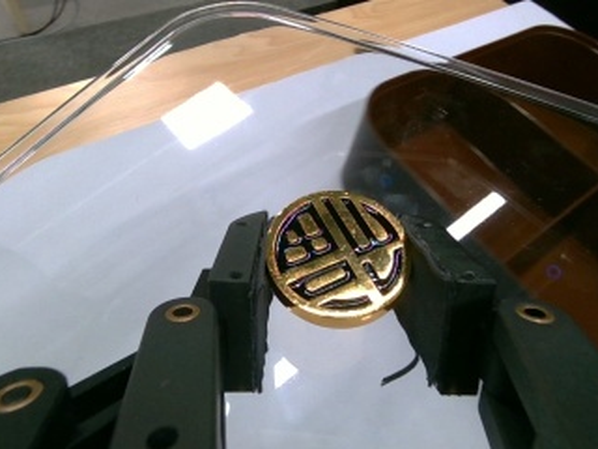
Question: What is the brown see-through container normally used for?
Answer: It is normally used for holding or storing things.

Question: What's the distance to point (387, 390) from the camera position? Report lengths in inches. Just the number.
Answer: 8.6

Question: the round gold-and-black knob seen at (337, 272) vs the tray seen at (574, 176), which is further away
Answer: tray

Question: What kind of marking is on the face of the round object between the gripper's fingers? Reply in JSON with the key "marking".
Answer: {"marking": "raised gold lines and shapes on a dark background"}

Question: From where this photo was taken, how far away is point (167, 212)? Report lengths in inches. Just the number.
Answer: 10.1

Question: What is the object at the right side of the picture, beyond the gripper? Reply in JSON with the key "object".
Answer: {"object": "dark brown see-through container"}

